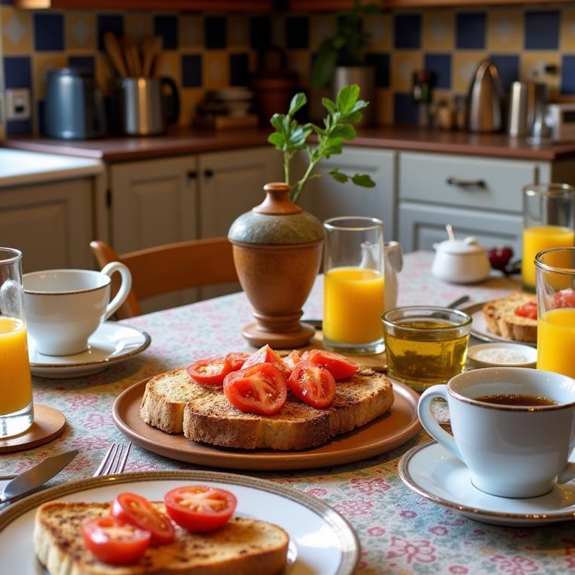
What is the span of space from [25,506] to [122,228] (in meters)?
2.43

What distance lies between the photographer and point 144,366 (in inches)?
54.5

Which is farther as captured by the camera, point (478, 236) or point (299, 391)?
point (478, 236)

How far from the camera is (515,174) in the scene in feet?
10.6

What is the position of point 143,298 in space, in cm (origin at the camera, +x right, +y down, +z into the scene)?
(-27, 2, 193)

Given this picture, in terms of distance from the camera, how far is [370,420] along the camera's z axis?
3.75 ft

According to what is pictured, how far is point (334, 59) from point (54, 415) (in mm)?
2964

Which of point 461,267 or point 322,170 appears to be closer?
point 461,267

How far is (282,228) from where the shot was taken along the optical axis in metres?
1.40

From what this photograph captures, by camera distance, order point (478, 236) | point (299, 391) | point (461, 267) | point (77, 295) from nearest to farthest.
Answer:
point (299, 391), point (77, 295), point (461, 267), point (478, 236)

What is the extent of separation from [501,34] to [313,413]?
3.05 m

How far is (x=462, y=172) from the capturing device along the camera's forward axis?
3.36 m

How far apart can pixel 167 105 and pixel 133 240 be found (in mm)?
733

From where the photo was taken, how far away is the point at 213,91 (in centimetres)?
410

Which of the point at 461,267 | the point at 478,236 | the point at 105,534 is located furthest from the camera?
the point at 478,236

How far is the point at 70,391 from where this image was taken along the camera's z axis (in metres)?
1.29

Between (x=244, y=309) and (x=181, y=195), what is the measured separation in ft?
5.88

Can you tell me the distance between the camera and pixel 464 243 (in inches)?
71.6

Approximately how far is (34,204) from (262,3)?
1455 millimetres

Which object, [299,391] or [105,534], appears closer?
[105,534]

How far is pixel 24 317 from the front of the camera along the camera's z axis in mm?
1122

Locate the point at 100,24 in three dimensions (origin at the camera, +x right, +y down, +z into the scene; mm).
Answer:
(-693, -973, 3818)

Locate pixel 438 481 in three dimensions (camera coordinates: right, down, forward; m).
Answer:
(0.14, 0.18, 0.96)
